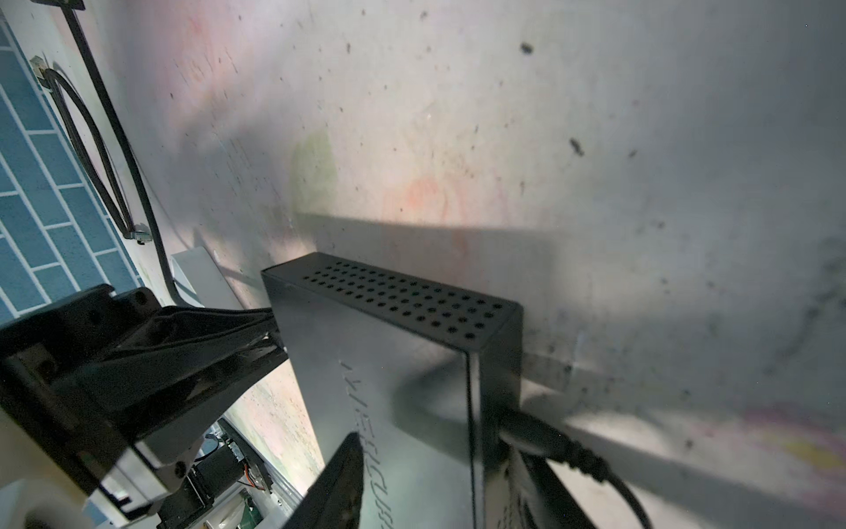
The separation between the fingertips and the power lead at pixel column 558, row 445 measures 4.0 centimetres.
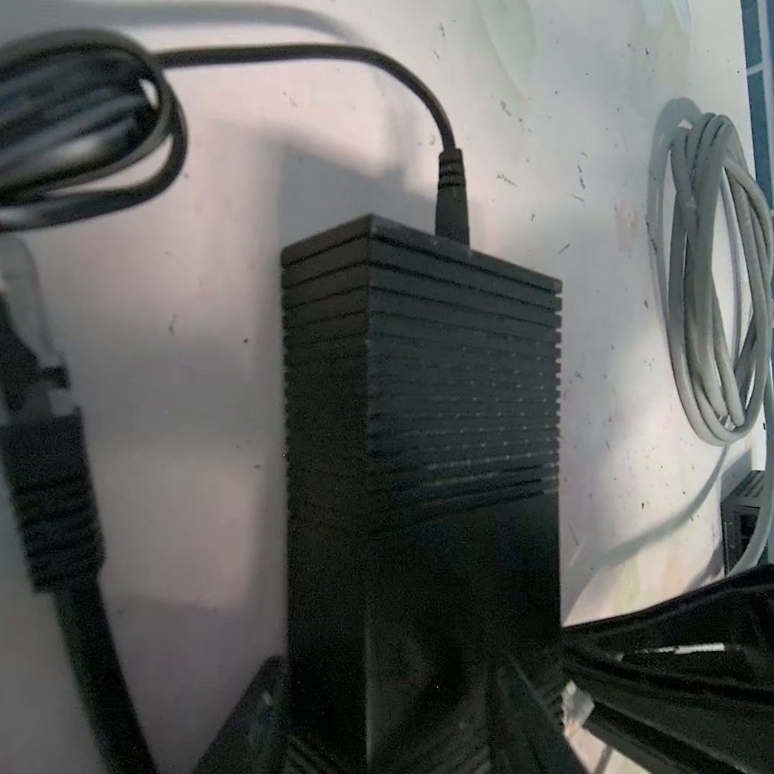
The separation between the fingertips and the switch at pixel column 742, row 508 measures 32.2 centimetres.
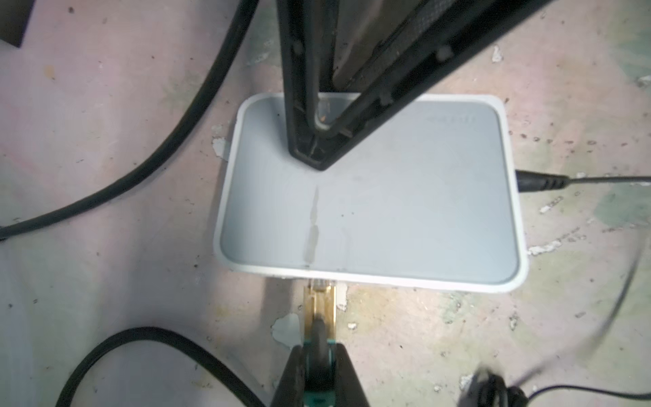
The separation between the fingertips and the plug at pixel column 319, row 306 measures 1.9 centimetres.
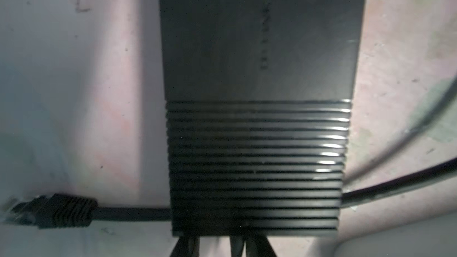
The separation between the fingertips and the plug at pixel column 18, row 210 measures 10.5 centimetres.
